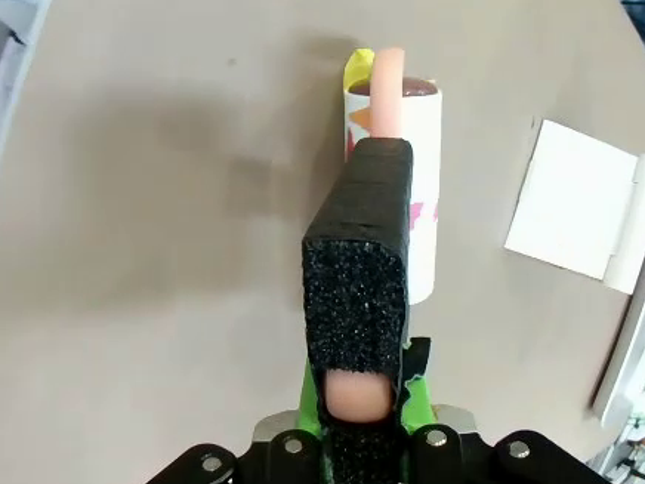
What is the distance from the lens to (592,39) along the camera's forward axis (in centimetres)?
40.9

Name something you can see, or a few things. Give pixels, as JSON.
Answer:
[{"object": "lint roller", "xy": [425, 225]}]

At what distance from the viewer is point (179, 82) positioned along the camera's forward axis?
0.197 m

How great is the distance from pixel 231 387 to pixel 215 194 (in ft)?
0.324

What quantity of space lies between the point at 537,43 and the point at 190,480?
36.8 centimetres

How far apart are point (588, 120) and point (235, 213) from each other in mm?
359

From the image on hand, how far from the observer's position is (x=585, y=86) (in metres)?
0.416

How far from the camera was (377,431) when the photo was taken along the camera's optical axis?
4.28 inches

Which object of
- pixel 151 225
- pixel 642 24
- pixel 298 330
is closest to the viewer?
pixel 151 225

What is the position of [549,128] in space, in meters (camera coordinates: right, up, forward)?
(0.173, 0.085, 0.377)

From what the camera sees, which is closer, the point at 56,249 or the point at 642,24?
the point at 56,249

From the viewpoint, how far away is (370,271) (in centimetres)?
9.7

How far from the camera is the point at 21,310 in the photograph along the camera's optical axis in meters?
0.182

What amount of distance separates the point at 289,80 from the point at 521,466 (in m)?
0.187

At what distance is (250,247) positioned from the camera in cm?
24.2

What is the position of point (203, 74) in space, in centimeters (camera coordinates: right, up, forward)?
(-4.7, 6.6, 20.3)

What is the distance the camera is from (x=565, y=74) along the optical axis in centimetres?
38.9
